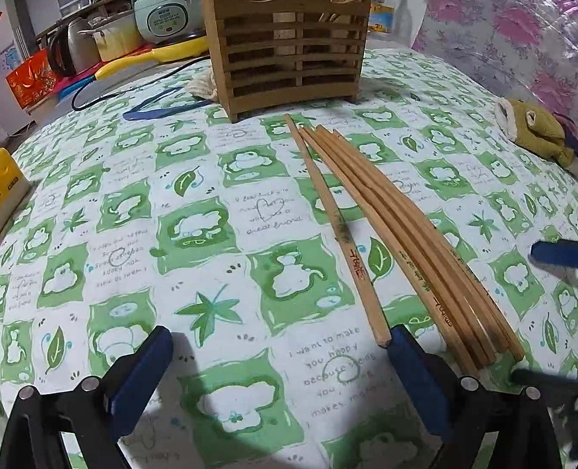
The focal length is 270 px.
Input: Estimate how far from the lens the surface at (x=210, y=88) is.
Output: 250 millimetres
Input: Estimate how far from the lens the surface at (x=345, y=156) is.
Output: 185 millimetres
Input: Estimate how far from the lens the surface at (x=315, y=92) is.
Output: 236 millimetres
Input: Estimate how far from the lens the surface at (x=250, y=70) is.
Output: 199 millimetres
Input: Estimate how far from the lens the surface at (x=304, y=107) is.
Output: 241 millimetres
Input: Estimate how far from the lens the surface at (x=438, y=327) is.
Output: 110 millimetres
